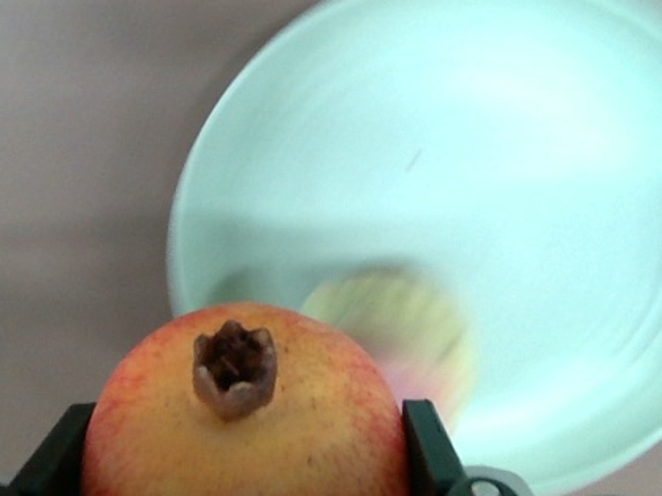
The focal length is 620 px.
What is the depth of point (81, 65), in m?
0.249
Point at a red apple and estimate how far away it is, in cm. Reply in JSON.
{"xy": [244, 449], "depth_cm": 11.5}
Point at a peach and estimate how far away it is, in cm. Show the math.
Pixel: (403, 324)
Edge pixels: (345, 275), (471, 387)
Apparent span = sqrt((471 - 345)^2 + (387 - 275)^2) = 169 px
Actual span ≈ 7.7 cm
Depth = focal length * actual span / apparent span = 620 * 7.7 / 169 = 28.2 cm
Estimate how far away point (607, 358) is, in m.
0.263
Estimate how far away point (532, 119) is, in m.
0.240
